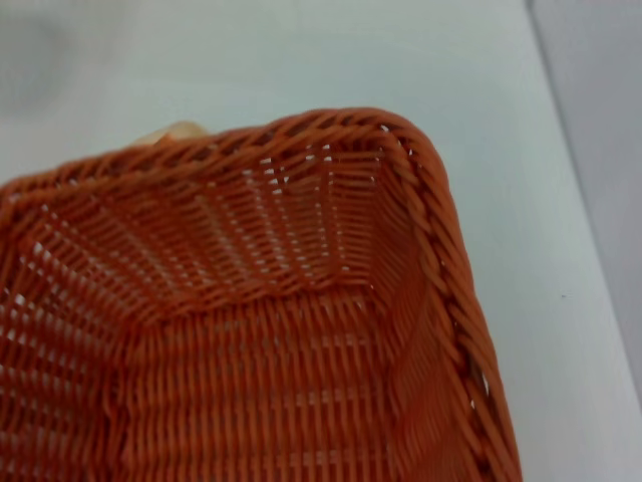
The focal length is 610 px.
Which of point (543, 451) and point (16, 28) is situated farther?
point (16, 28)

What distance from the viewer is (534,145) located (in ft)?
1.343

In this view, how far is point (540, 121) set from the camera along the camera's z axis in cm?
41.9

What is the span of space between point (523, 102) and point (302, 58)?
157 mm

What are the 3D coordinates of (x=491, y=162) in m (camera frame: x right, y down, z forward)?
(0.107, -0.053, 0.401)

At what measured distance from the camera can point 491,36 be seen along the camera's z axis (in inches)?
17.72

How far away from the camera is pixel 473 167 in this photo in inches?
15.65

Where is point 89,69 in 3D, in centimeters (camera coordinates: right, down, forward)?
(-16.5, -11.9, 42.4)

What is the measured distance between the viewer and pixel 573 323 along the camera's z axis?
1.152 ft

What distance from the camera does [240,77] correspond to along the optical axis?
1.390 ft

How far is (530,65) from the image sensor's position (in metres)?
0.440

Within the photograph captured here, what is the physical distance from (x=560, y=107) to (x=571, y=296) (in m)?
0.141

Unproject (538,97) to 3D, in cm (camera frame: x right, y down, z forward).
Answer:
(14.7, -10.1, 42.8)

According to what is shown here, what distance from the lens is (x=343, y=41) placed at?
439 millimetres

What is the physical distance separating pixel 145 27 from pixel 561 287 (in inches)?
13.16

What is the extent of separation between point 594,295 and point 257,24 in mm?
293

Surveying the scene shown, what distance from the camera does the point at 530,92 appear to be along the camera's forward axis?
1.409ft

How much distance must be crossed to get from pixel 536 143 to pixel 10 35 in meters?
0.374

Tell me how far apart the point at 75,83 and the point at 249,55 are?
0.392 ft
